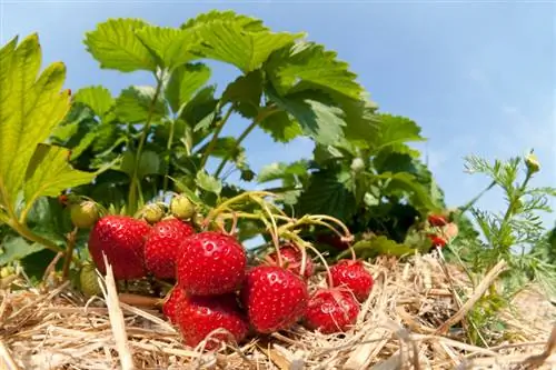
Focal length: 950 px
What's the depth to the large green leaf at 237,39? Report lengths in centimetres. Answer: It's 54.1 centimetres away.
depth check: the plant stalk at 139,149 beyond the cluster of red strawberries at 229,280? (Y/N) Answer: Y
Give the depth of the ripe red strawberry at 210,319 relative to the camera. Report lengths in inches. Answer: 17.0 inches.
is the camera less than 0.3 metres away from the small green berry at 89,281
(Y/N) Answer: N
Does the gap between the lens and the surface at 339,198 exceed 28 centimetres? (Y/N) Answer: Y
